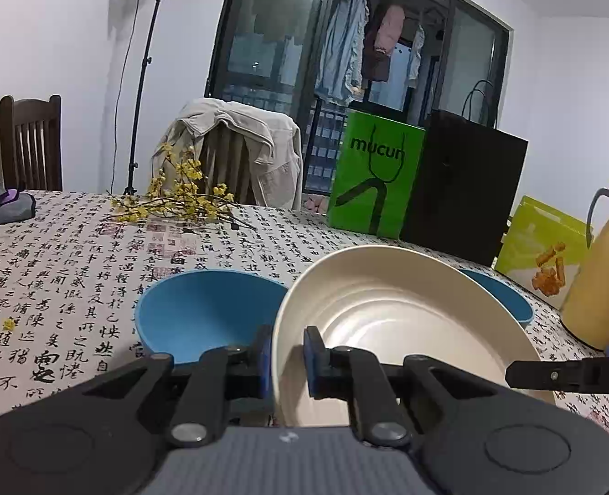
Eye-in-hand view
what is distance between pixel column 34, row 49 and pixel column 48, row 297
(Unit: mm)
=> 1136 millimetres
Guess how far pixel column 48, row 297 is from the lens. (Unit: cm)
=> 32.2 centimetres
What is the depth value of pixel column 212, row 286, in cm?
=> 32.8 centimetres
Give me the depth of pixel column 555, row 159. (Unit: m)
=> 2.353 metres
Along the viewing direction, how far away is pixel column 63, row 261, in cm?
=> 40.3 centimetres
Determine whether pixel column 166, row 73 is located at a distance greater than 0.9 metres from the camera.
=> Yep
